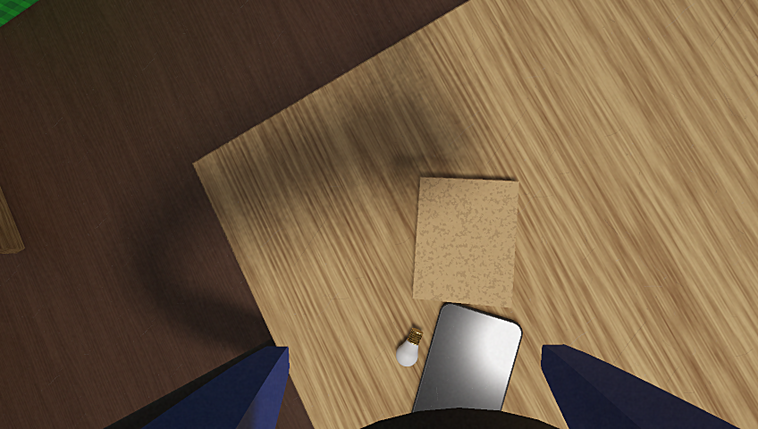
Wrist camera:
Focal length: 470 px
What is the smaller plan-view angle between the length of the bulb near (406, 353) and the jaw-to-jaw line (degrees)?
65 deg.
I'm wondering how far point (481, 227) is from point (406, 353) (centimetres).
13 centimetres.
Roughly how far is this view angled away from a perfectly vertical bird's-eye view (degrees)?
11 deg.
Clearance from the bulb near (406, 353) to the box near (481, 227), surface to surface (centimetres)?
3 centimetres.
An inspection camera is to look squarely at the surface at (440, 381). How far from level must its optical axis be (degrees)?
90 deg.
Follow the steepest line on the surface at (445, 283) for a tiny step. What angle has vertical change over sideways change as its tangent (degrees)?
0 deg.
